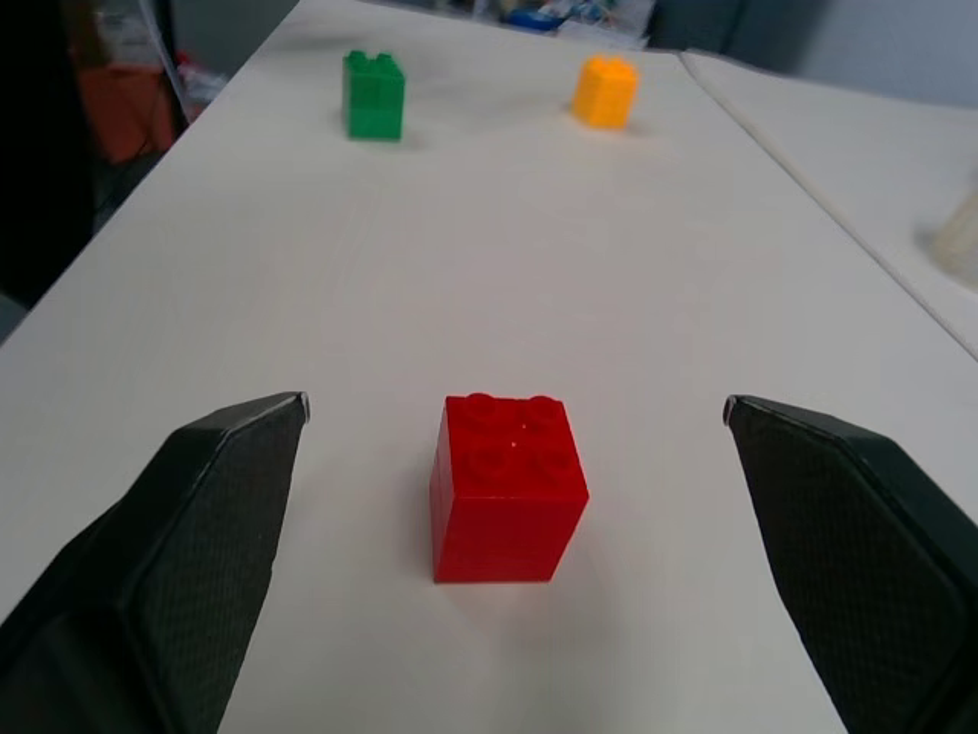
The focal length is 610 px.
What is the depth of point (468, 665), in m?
0.139
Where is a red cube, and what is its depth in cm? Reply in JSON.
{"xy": [508, 487], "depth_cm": 13.3}
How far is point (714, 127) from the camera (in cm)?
49.3
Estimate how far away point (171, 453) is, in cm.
6.9
